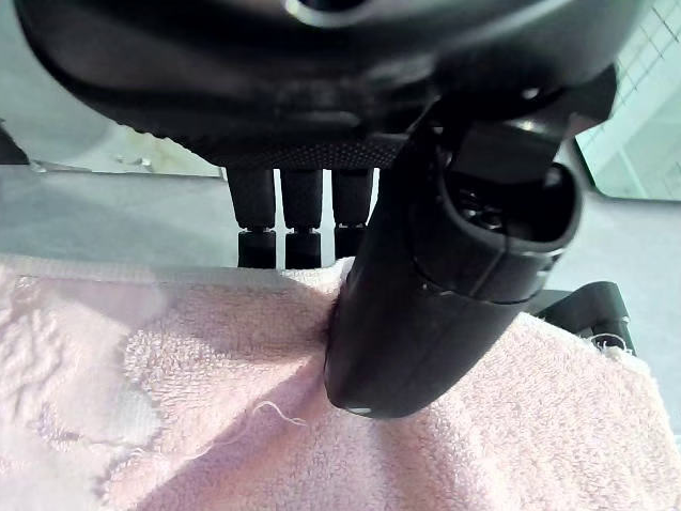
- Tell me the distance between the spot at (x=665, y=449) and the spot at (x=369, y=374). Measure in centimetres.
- 9.9 cm.
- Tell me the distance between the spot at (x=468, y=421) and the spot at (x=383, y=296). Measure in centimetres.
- 5.5 cm.
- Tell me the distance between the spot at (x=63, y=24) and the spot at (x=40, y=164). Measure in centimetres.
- 33.2 cm.
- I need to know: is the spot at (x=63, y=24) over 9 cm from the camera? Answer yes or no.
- No.
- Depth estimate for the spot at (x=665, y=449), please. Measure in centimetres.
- 8.9 cm.
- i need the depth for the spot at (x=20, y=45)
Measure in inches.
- 7.8 in.
